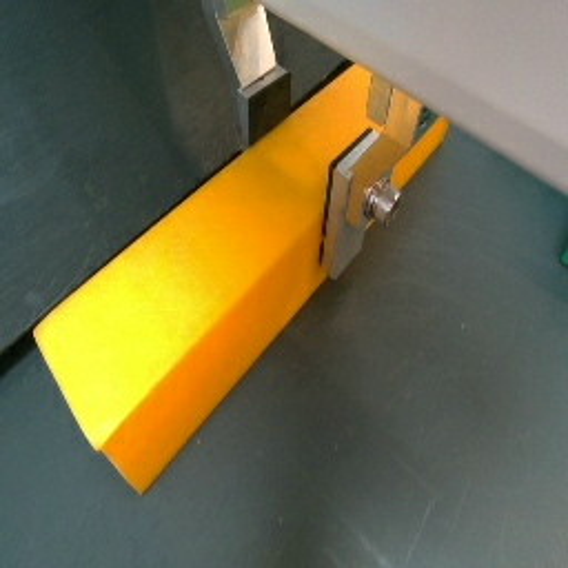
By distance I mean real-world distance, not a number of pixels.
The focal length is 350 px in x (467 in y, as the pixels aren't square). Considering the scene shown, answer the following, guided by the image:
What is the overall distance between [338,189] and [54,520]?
120 millimetres

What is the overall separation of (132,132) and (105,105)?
0.043 feet

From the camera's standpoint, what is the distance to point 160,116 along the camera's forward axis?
165mm

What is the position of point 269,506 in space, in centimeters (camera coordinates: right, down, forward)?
(-0.2, 5.3, 11.0)

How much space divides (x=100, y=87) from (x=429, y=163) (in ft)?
0.541

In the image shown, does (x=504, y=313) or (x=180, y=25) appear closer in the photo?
(x=504, y=313)

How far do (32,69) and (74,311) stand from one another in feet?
0.297

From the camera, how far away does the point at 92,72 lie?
0.149 m

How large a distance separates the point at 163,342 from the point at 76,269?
0.247ft

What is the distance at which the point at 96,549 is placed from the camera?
106mm

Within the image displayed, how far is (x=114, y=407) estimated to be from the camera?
8.7 centimetres

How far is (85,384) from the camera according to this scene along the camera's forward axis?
0.292ft

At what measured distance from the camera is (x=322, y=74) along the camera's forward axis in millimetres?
221

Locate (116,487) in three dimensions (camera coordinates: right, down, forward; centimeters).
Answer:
(-5.4, 5.0, 11.5)

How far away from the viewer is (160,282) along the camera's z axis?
10.4cm

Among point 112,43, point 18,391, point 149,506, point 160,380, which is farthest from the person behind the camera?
point 112,43

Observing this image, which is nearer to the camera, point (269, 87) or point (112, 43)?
point (269, 87)

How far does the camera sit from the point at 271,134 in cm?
13.7

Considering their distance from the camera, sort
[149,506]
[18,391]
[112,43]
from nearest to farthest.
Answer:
[149,506] → [18,391] → [112,43]

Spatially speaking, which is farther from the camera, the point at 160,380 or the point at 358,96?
the point at 358,96

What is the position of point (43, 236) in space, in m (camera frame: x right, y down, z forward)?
(-0.095, -0.015, 0.139)

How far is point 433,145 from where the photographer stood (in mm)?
184

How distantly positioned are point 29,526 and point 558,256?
0.718 ft
